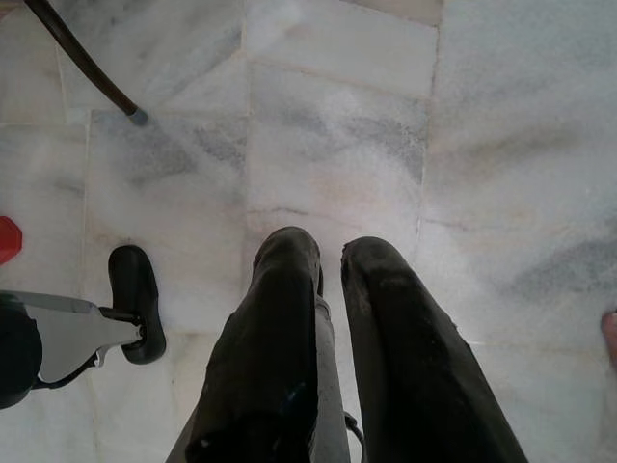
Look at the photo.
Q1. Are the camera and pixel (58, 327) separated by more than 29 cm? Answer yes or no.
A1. Yes

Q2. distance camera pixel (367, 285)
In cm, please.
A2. 7.4 cm

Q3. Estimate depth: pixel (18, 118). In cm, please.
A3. 65.5 cm

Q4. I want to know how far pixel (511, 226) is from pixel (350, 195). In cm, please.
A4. 26.4 cm

